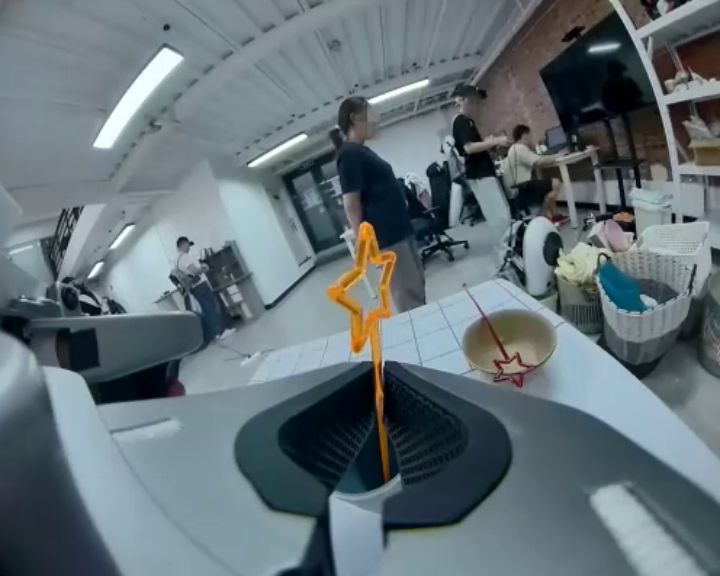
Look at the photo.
The z-distance from the camera to the spot at column 414, row 219 is 2.4 m.
The z-distance from the camera to the spot at column 214, row 319 is 3.3 m.
The z-distance from the camera to the spot at column 365, row 60 is 2.0 m.
The z-distance from the camera to the spot at column 307, row 331 is 2.4 m.
